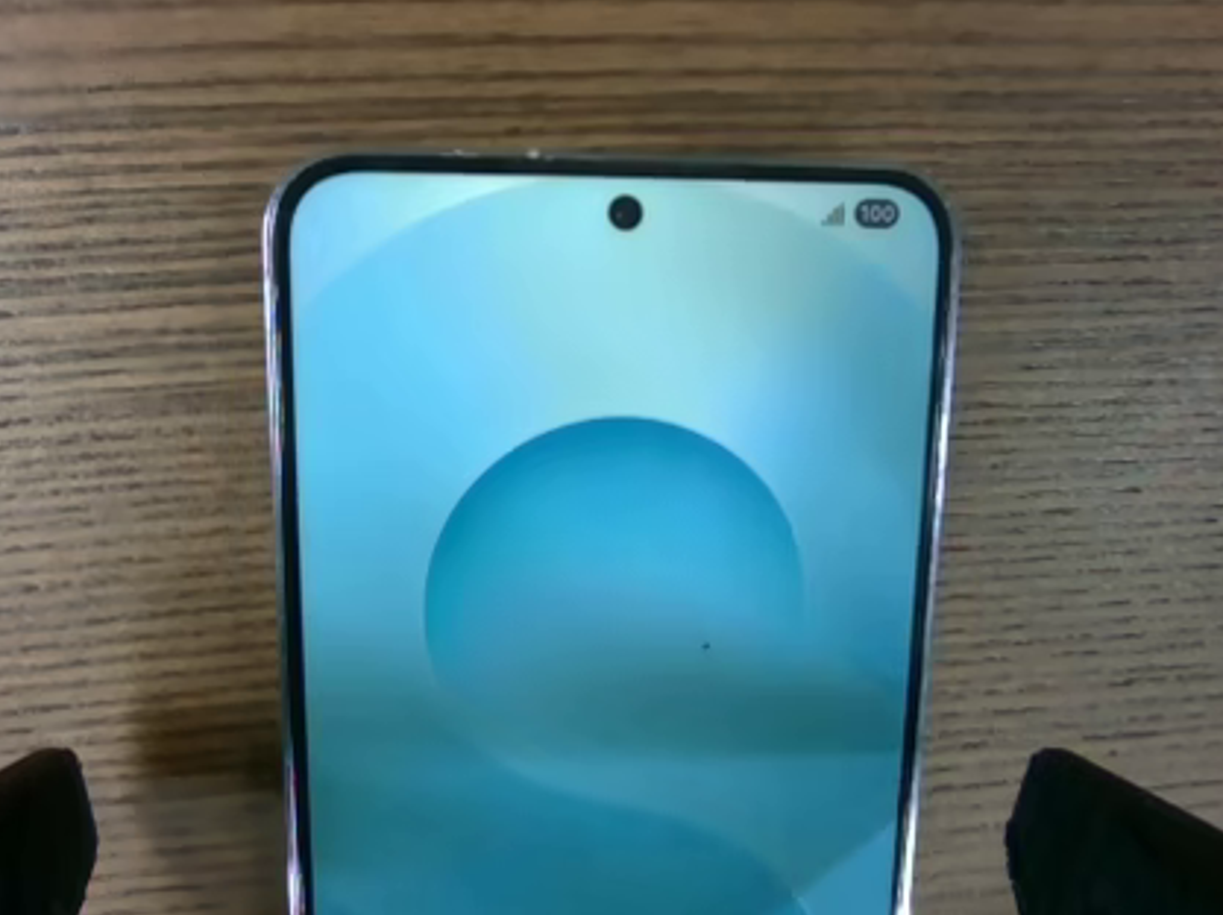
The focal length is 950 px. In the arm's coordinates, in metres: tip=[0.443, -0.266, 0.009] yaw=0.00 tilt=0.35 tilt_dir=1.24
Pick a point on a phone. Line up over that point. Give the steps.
Phone: at (611, 611)
Spot straight below the gripper: (540, 764)
Error right in the picture ≈ 0.007 m
Error up in the picture ≈ 0.017 m
Picture right, in the arm's axes = (cos(yaw), sin(yaw)) = (cos(0.00), sin(0.00)) = (1.000, 0.000)
Picture up, in the arm's axes = (-sin(yaw), cos(yaw)) = (0.000, 1.000)
Move = error right × picture right + error up × picture up = 0.007 × (1.000, 0.000) + 0.017 × (0.000, 1.000) = (0.007, 0.017) m
New position = tip + move = (0.443, -0.266) + (0.007, 0.017) = (0.450, -0.249) m
Length of the move = √(0.007² + 0.017²) = 0.018 m
Lined up before the move (within 0.02 m)? 0.018 < 0.02, so yes
